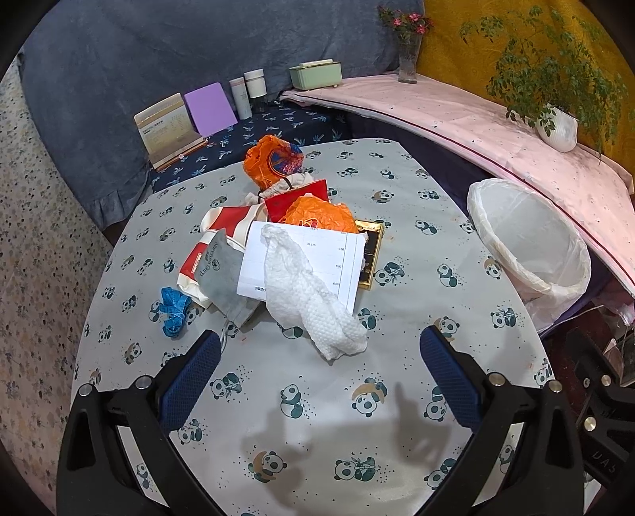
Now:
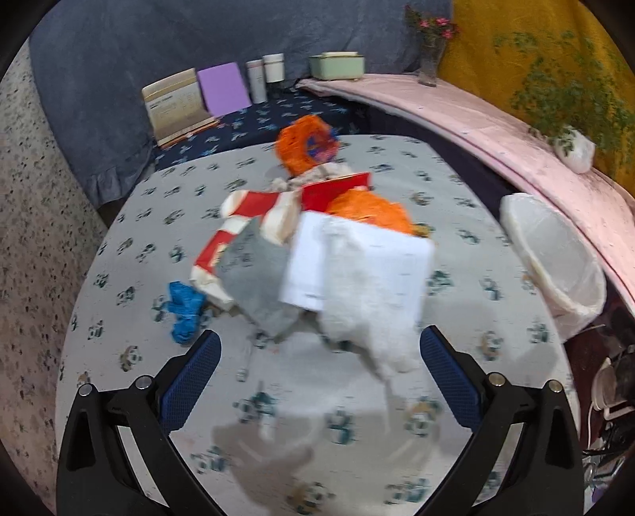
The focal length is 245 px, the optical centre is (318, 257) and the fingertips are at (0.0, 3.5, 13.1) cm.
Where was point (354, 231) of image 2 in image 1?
[289, 233]
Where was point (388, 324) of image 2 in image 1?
[322, 310]
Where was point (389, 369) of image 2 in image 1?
[331, 351]
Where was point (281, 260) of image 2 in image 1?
[239, 263]
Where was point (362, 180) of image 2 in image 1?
[321, 186]
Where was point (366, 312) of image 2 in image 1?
[301, 300]
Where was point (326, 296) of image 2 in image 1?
[267, 288]
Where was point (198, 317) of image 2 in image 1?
[184, 315]
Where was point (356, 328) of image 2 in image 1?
[294, 314]
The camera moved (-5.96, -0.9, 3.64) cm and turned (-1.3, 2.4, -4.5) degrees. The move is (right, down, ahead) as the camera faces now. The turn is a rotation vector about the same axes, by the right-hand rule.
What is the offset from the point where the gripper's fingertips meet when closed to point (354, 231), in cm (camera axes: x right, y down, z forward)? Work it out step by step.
In image 1: (289, 233)
Lens distortion: small
Corrected for the turn = (289, 233) rotated by (1.3, -2.4, 4.5) degrees = (281, 225)
Disparity in x = 281 - 354 = -73 px
Pixels from centre = 281 - 318 = -37 px
Depth = (focal length · move right - pixels from centre · move ahead) / disparity = (245 · (-5.96) - (-37) · 3.64) / (-73) = (-1460.2 - (-134.68)) / (-73) = -1325.52 / (-73) = 18.2 cm
Right of the camera = (x - centre x) · depth / focal length = (354 - 318) · 18.2 / 245 = 2.7 cm
Down from the camera = (y - centre y) · depth / focal length = (231 - 257) · 18.2 / 245 = -1.9 cm
Offset = (right, down, depth) - fingertips = (2.7, -1.9, 18.2) - (0.0, 3.5, 13.1) = (2.7, -5.4, 5.1) cm
Between the fingers? no
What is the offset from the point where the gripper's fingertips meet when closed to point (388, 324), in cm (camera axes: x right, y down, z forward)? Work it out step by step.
In image 1: (322, 310)
Lens distortion: small
Corrected for the turn = (322, 310) rotated by (1.3, -2.4, 4.5) degrees = (308, 304)
Disparity in x = 308 - 388 = -80 px
Pixels from centre = 308 - 318 = -10 px
Depth = (focal length · move right - pixels from centre · move ahead) / disparity = (245 · (-5.96) - (-10) · 3.64) / (-80) = (-1460.2 - (-36.4)) / (-80) = -1423.8 / (-80) = 17.8 cm
Right of the camera ≈ 5.4 cm
Down from the camera ≈ 5.2 cm
Offset = (right, down, depth) - fingertips = (5.4, 5.2, 17.8) - (0.0, 3.5, 13.1) = (5.4, 1.7, 4.7) cm
Between the fingers? no
